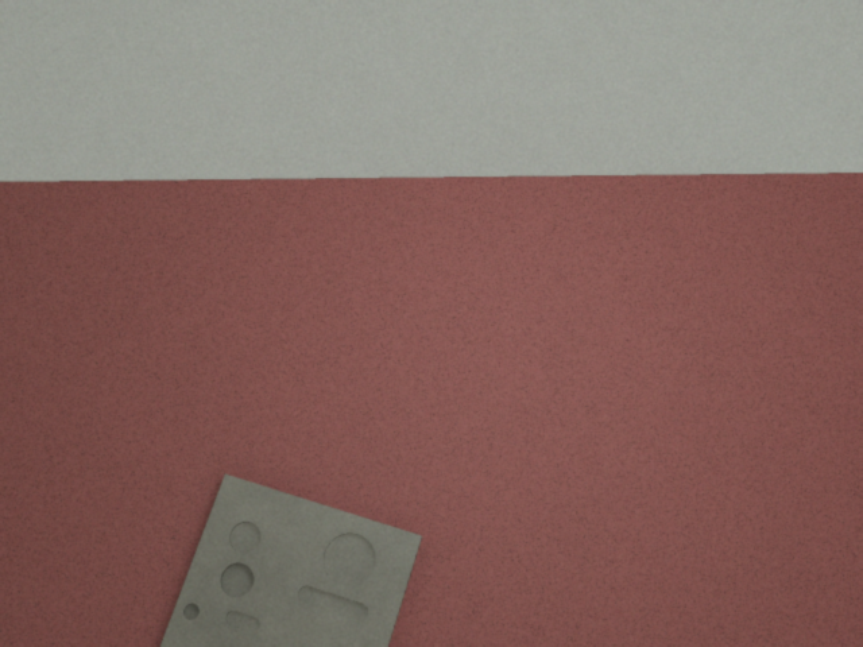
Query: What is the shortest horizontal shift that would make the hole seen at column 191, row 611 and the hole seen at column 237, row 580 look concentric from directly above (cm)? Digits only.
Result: 5
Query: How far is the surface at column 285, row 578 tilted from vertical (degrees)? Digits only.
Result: 90
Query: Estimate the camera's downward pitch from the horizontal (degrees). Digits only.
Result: 72
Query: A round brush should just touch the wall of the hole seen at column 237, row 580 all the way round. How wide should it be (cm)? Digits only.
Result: 3
